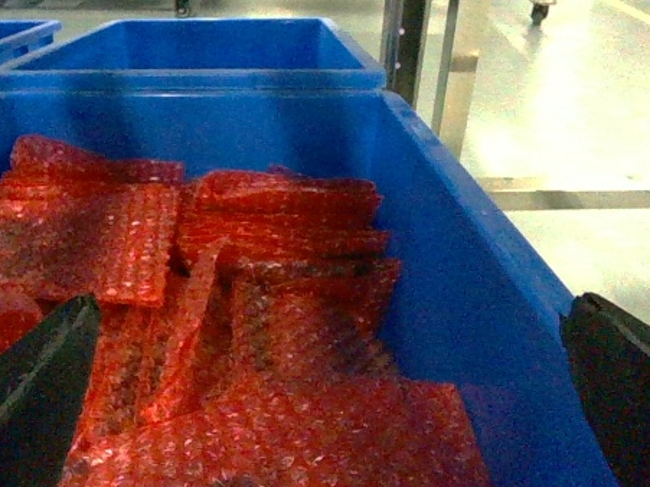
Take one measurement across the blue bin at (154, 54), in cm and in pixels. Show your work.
Physical size ≈ 34.8 cm
Endpoints: (27, 55), (368, 53)
Apparent size = sqrt((368 - 27)^2 + (55 - 53)^2) = 341 px
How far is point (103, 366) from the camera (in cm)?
30.1
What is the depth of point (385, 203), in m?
0.441
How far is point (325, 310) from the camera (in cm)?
38.6
